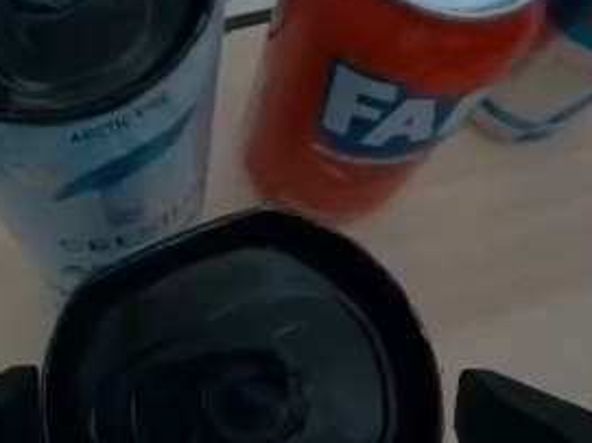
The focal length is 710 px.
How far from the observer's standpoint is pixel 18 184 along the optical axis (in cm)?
11.8

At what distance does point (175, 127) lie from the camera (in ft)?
0.397

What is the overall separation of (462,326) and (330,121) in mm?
110

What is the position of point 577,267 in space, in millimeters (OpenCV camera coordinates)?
(108, 18, 289)

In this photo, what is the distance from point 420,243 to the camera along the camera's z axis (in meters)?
0.279

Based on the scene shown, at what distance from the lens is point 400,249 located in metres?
0.276

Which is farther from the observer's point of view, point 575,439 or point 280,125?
point 280,125

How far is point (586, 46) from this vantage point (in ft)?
0.793

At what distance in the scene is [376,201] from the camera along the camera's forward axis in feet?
0.845

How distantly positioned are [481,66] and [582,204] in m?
0.142

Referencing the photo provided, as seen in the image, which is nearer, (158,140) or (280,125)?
(158,140)

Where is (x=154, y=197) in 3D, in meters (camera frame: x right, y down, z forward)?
(-0.029, -0.005, 0.140)

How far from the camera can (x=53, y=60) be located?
10.8 cm

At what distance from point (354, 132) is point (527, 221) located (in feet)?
0.387

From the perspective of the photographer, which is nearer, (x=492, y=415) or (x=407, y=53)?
(x=492, y=415)

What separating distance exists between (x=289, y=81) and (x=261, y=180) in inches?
2.48

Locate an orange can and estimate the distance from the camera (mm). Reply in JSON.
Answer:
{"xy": [416, 36], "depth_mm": 170}

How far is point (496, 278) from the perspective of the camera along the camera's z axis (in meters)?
0.281
